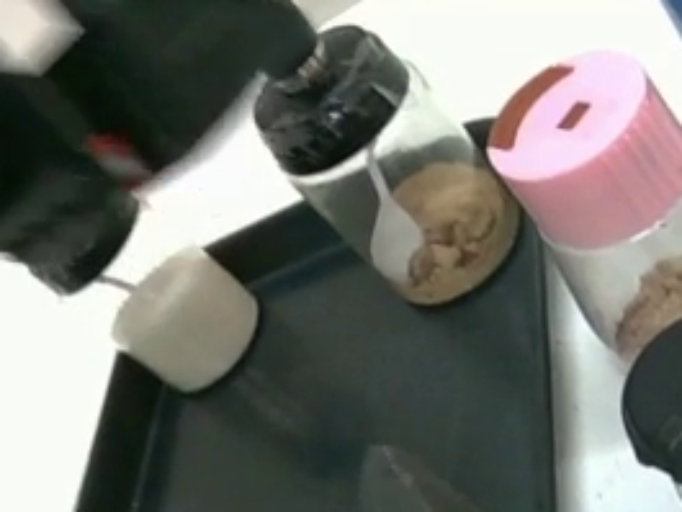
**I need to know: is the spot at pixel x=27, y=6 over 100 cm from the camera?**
No.

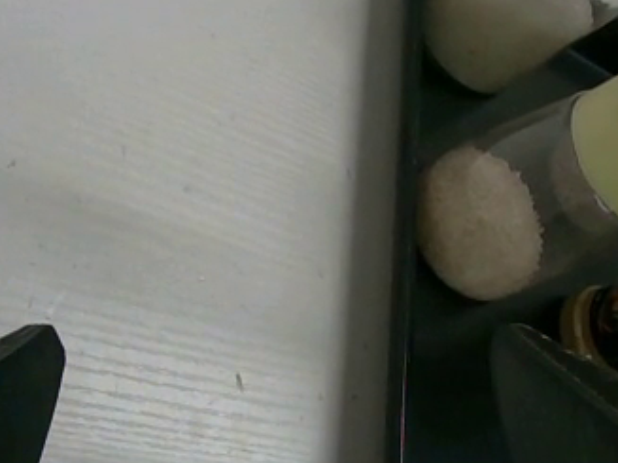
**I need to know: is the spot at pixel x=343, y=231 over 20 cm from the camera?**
Yes.

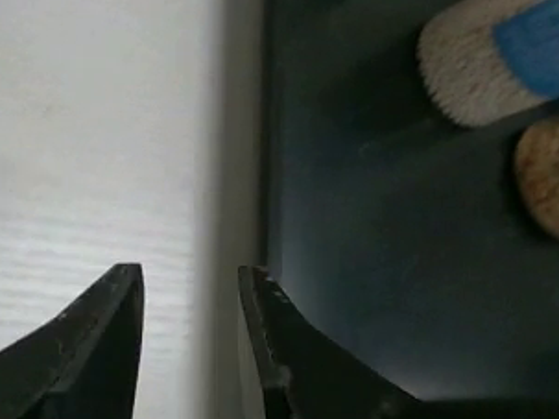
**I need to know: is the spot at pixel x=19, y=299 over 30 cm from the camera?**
No.

